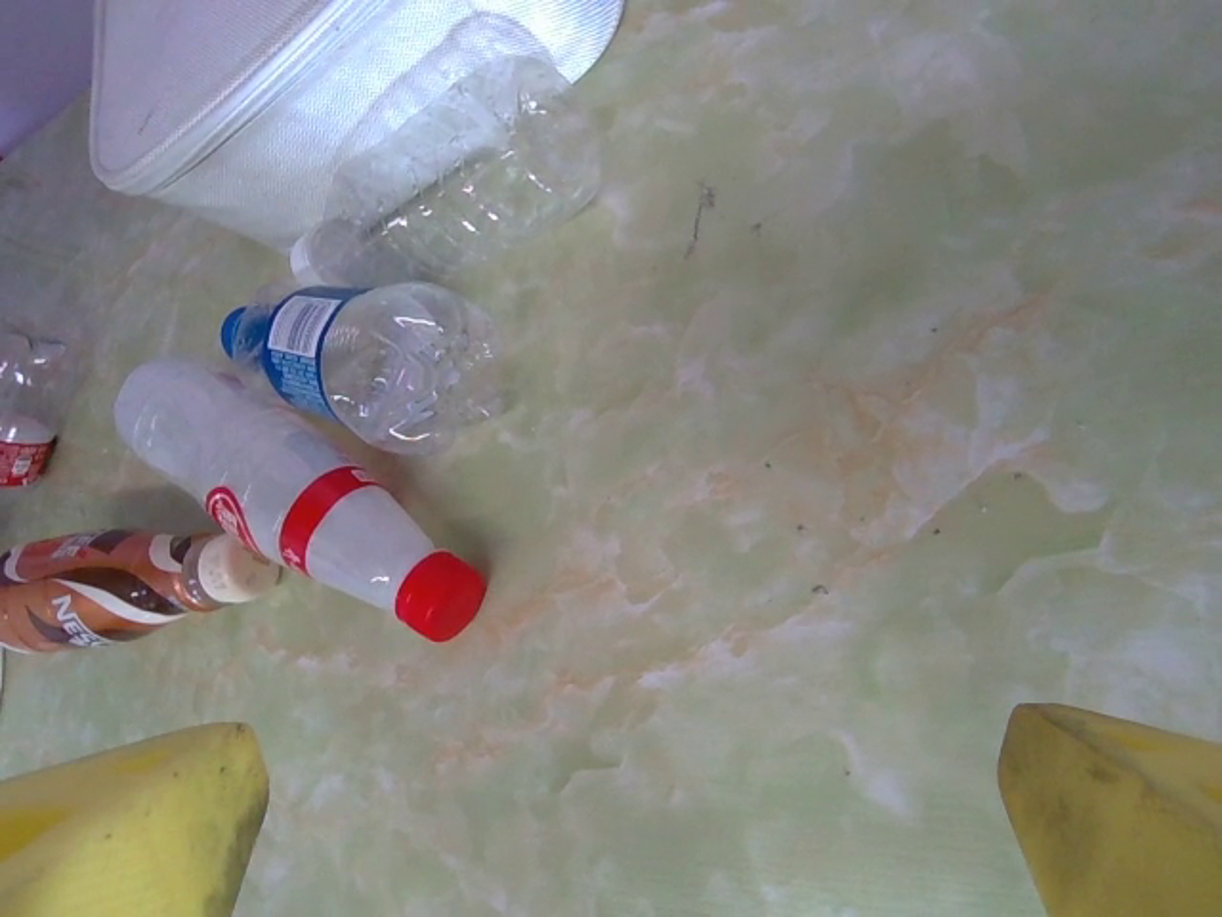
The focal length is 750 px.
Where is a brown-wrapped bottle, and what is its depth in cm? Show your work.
Position in the image: (96, 587)
Endpoints: (128, 531), (143, 635)
Size in the image = √((143 - 128)² + (635 - 531)²) = 105 px
Actual size ≈ 5.0 cm
Distance = focal length · actual size / size in the image = 750 · 5.0 / 105 = 35.7 cm
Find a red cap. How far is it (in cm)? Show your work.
Position in the image: (443, 591)
Endpoints: (417, 631), (463, 561)
Size in the image = √((463 - 417)² + (631 - 561)²) = 84 px
Actual size ≈ 2.9 cm
Distance = focal length · actual size / size in the image = 750 · 2.9 / 84 = 25.9 cm
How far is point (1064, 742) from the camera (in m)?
0.080
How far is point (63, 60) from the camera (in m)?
0.568
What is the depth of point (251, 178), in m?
0.308
